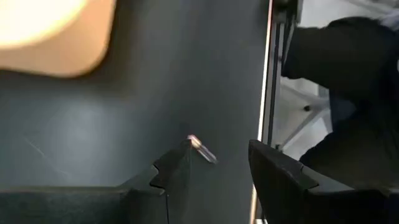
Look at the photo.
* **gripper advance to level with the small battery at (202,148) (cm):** 13.7
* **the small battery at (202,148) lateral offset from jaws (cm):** 0.9 left
